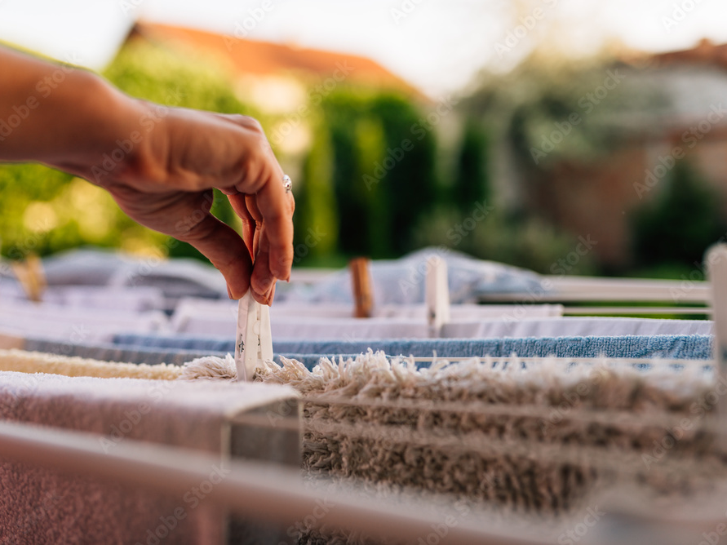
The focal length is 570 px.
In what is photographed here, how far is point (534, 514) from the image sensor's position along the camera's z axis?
0.40m

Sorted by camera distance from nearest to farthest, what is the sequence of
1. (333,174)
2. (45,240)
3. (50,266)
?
(50,266)
(45,240)
(333,174)

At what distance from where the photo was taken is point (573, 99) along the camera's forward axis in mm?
7324

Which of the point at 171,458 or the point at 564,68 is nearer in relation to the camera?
the point at 171,458

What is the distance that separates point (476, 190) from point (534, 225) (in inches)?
32.9

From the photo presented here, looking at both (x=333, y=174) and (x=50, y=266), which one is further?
(x=333, y=174)

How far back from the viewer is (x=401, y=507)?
0.26 meters

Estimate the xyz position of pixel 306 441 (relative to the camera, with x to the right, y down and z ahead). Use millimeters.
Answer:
(-48, 143, 478)

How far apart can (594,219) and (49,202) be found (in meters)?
6.35

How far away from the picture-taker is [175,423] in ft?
1.19

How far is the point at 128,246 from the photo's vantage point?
192 inches

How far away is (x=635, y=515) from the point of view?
0.34 meters

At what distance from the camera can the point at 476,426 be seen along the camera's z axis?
397 mm

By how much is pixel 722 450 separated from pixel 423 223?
6.67 meters

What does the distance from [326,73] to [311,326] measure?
9860mm

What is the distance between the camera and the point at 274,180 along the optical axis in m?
0.43

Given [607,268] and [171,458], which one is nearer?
[171,458]

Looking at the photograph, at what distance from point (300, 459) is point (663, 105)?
8490 mm

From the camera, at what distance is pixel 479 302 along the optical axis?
148cm

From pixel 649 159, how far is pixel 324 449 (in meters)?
7.69

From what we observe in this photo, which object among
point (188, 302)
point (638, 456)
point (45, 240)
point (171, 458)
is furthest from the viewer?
point (45, 240)

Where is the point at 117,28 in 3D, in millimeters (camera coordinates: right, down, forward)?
(-2708, -2685, 6202)

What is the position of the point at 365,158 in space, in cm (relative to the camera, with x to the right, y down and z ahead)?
(2, -129, 643)
